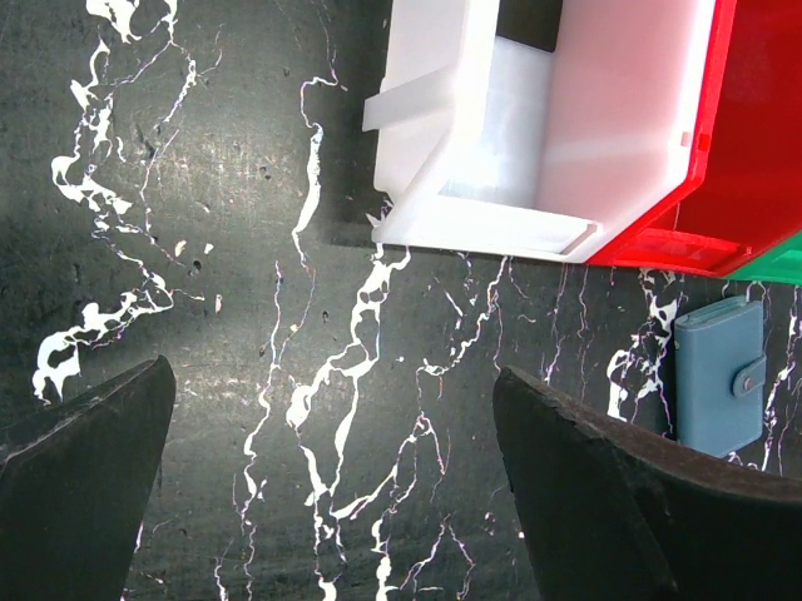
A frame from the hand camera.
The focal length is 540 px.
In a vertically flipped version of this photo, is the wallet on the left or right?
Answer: right
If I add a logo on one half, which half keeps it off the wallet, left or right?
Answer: left
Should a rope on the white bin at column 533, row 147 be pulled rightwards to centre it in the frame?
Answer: no
